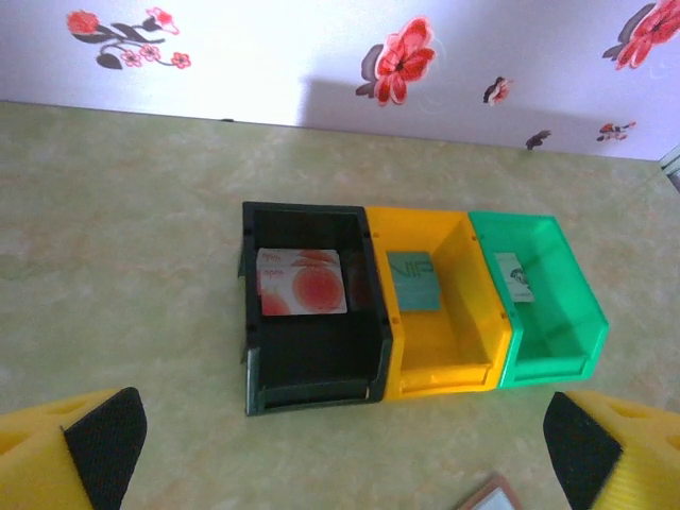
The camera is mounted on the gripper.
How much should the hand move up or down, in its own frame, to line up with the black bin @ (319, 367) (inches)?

Down 8.4 inches

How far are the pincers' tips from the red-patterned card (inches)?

Approximately 13.2 inches

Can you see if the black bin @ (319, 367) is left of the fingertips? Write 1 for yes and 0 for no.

1

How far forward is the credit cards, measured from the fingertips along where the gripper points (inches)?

Approximately 12.9 inches

